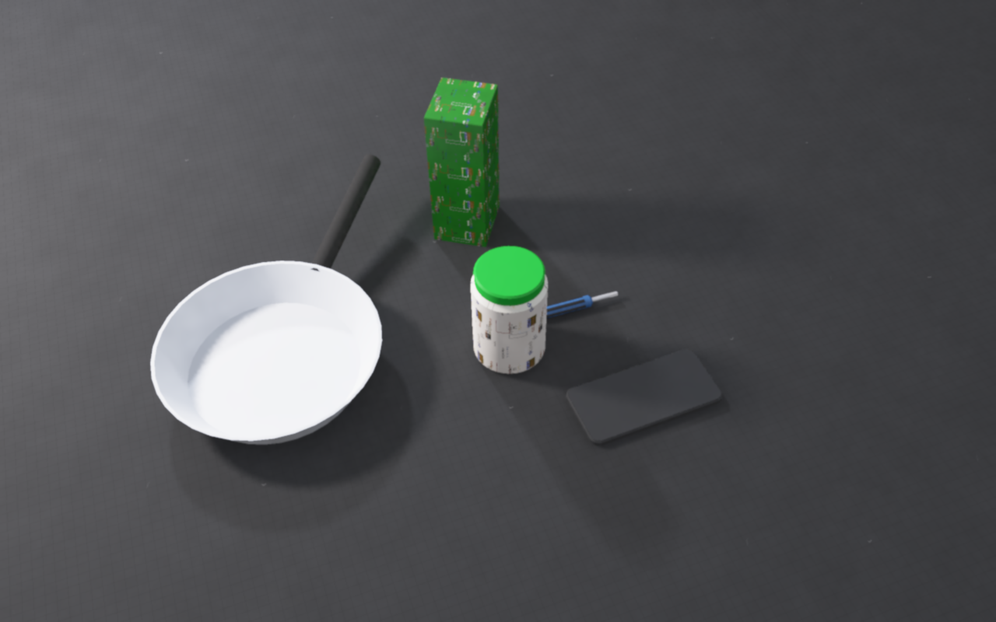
Prompt: Estimate the camera's range to the box @ (463, 160). Measure in centimeters.
Response: About 105.6 cm

Prompt: As seen in the photo, which lies farther from the camera: the screwdriver @ (574, 305) or pixel (285, 114)?
Response: Pixel (285, 114)

Prompt: In terms of depth, which comes first from the camera: pixel (987, 47) or the jar @ (509, 309)?
Response: The jar @ (509, 309)

Prompt: Is the pan @ (271, 343) nearer to the camera than pixel (61, 40), or the other way round?
Response: The pan @ (271, 343)

Prompt: Camera distance of pixel (177, 328)? Measure in centimeters.
Response: About 103.3 cm

Prompt: Give me the direct distance from pixel (61, 40) to the box @ (463, 160). Measure in centimeters.
Response: About 78.1 cm

